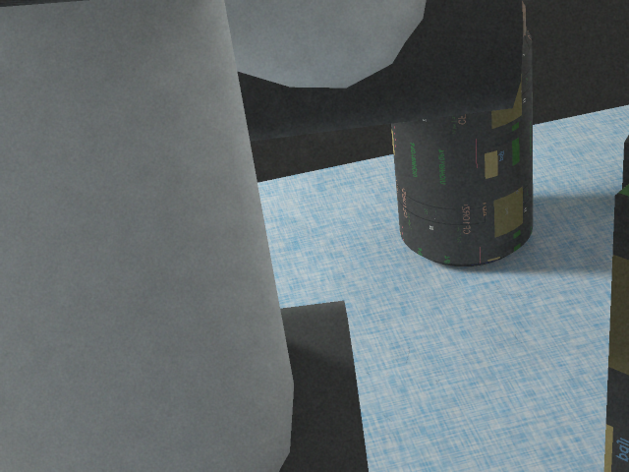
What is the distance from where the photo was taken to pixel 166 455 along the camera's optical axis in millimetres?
242

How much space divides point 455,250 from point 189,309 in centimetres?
46.6

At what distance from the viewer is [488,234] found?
66.3 cm

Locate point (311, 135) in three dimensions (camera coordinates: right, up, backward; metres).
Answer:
(-0.003, 0.092, -1.084)

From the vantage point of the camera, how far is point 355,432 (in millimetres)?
292

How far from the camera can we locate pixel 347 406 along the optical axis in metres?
0.295

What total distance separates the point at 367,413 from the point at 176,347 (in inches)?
14.88

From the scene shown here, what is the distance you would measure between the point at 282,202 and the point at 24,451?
529mm

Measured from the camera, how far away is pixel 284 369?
0.280 meters

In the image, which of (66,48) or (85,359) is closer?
(66,48)

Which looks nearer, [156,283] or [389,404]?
[156,283]

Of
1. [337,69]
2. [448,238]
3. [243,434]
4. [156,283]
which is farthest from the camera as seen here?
[448,238]

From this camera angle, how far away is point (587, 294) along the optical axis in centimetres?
64.8

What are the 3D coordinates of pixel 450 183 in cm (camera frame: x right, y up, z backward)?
(7.4, 2.8, -64.5)

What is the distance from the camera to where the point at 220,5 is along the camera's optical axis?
7.79 inches

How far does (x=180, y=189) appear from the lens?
195mm

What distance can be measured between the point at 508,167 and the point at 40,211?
0.491 meters

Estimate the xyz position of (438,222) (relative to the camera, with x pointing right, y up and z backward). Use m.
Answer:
(0.069, 0.007, -0.662)

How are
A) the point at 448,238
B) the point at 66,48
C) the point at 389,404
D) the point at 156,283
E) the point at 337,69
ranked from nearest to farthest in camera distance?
the point at 66,48 → the point at 156,283 → the point at 337,69 → the point at 389,404 → the point at 448,238

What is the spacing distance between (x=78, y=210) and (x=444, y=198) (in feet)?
1.582

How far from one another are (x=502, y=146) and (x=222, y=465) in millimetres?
408

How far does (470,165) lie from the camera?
637mm

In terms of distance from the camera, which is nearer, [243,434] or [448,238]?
[243,434]
